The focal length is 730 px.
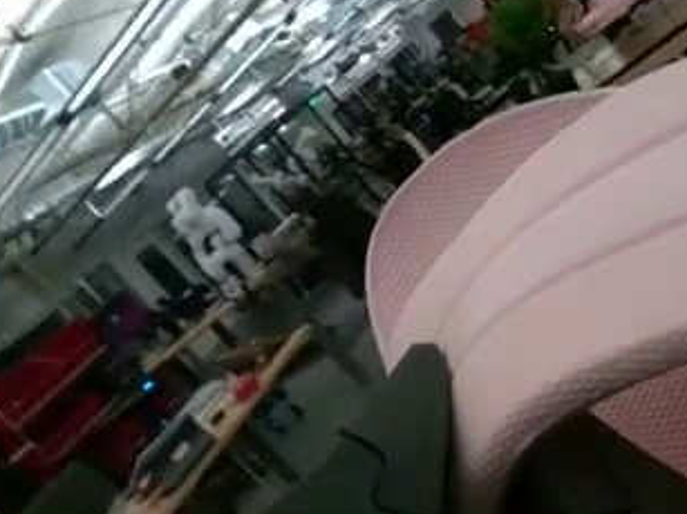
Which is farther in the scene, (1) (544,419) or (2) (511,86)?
(2) (511,86)

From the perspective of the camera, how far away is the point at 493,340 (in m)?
0.09

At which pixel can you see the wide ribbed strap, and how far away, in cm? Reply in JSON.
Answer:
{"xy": [562, 401], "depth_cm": 7.4}

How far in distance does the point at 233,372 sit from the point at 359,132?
2549mm

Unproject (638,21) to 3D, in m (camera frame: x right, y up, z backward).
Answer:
(1.003, 0.800, -2.390)

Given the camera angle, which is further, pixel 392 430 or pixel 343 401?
pixel 343 401

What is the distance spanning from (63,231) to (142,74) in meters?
1.20

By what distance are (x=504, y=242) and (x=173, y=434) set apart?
247.3cm

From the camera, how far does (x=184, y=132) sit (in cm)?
507.6

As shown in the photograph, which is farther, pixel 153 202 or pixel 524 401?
pixel 153 202

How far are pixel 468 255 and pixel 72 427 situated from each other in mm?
4848

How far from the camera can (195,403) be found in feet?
8.91

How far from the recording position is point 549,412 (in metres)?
0.07

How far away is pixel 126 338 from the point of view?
184.86 inches

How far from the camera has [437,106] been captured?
5032mm

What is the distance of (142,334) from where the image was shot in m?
4.70

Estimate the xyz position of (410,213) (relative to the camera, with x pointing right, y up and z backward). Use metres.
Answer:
(0.017, 0.011, -0.179)

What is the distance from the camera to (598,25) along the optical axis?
93.43 inches
